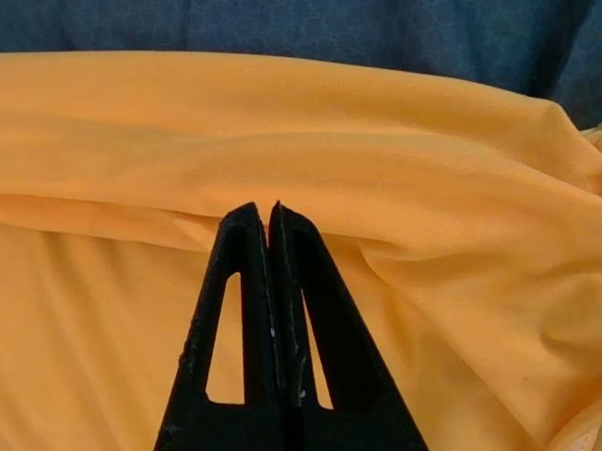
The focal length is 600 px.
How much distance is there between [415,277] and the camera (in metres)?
0.23

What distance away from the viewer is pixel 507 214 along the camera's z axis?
0.21m

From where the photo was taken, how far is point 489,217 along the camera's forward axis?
0.21 meters

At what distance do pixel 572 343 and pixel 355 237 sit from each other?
83 millimetres

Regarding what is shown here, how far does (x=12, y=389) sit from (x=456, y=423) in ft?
0.64

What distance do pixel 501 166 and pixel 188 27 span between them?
0.432 ft

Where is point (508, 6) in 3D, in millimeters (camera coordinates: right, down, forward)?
(73, -79, 232)

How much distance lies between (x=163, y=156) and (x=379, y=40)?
9.4 centimetres

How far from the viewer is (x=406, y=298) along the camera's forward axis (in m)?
0.23

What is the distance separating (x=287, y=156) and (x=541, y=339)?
11.1 cm

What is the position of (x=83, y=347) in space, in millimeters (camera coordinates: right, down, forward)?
(-96, 54, 254)

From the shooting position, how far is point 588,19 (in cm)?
22.5

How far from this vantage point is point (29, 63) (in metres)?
0.23

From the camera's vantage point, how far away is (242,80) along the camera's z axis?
22.8 centimetres

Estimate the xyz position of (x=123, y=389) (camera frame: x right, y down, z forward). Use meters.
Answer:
(-0.079, 0.073, 0.256)

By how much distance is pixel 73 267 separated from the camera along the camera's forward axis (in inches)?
9.81

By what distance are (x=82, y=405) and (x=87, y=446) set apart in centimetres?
2.1

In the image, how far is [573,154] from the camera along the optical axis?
20.9 cm
